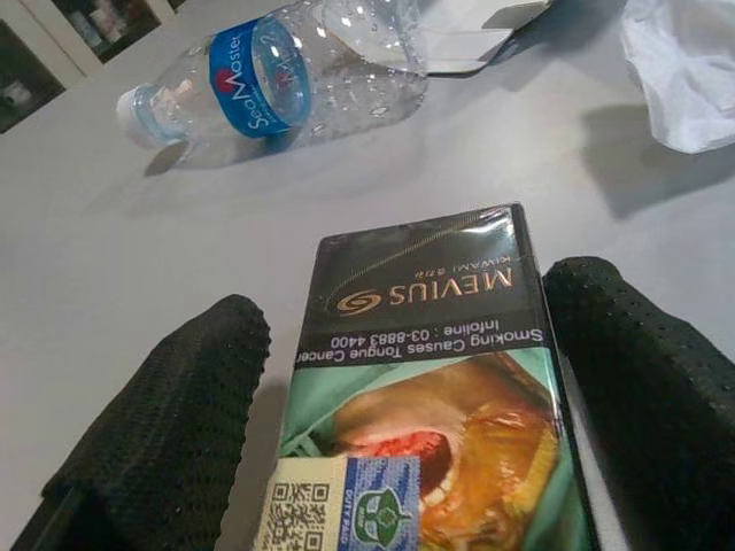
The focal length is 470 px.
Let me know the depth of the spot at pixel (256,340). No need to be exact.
0.10 m
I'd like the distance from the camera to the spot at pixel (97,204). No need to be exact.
0.26 m
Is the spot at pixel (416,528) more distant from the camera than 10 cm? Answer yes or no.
No
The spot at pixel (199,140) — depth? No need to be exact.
0.23 m
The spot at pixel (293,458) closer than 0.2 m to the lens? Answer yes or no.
Yes
